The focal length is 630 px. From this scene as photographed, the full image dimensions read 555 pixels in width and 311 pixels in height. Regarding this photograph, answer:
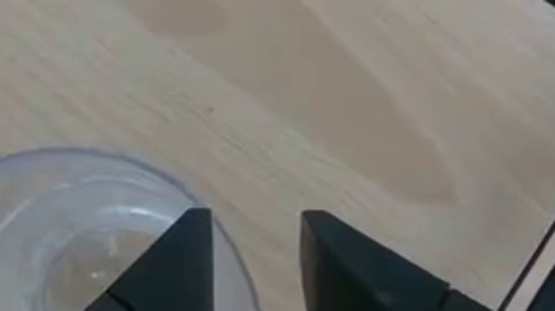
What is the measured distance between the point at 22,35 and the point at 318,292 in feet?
0.466

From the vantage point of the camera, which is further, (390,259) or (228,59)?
(228,59)

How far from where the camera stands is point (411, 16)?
205 millimetres

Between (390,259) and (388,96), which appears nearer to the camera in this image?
(390,259)

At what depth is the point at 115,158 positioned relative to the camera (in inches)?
7.41

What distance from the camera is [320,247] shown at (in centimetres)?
9.5

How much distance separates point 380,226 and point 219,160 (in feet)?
0.174

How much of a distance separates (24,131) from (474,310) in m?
0.156

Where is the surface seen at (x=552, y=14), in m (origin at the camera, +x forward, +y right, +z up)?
(0.209, 0.087, 0.045)

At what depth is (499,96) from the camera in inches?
8.04

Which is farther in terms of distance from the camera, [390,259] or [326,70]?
[326,70]

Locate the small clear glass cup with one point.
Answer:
[49,257]

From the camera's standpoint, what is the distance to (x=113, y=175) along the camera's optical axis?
0.606 feet

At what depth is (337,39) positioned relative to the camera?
202mm

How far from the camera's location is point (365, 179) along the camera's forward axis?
198 mm

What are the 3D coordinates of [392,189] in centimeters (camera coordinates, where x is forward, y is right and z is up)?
(19.9, 3.4, -1.0)

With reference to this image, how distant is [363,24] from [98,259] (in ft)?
0.360

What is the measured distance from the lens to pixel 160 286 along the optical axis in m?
0.075
